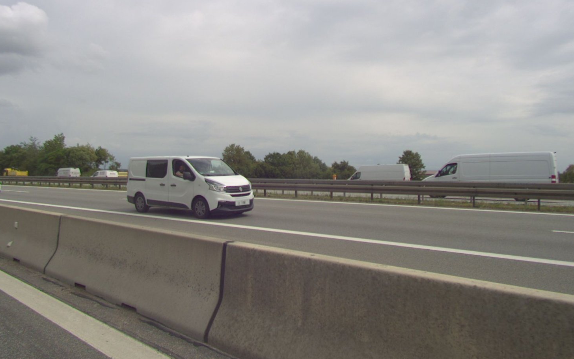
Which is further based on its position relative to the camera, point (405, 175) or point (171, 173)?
point (405, 175)

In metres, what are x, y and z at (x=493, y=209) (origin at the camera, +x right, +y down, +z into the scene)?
(7.39, 1.02, 14.78)

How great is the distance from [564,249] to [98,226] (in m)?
10.4

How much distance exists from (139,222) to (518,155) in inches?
786

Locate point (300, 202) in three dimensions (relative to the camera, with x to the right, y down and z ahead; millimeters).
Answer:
(588, 1001, 17845)

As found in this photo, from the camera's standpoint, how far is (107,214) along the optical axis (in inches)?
525

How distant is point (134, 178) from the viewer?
1347 cm

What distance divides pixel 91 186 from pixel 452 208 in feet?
88.8

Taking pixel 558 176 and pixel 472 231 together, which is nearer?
pixel 472 231

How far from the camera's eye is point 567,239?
8544 millimetres

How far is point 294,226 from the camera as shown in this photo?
10235 mm

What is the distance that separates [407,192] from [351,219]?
5650mm

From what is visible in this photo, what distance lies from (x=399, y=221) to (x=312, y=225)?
2557 millimetres

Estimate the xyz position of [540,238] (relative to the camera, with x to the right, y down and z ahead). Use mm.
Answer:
(5320, 1193, 8777)

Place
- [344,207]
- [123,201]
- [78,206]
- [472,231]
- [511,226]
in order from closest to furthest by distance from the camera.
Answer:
[472,231], [511,226], [123,201], [344,207], [78,206]

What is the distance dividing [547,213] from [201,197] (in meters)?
11.1

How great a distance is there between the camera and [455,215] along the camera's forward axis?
42.1ft

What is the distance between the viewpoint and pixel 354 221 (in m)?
11.4

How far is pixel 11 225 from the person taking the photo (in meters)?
6.71

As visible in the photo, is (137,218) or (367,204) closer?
(137,218)

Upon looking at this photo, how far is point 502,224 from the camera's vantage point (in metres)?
10.7

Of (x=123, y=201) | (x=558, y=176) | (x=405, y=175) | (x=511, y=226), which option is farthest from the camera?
(x=405, y=175)

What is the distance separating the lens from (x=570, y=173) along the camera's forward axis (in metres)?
20.6
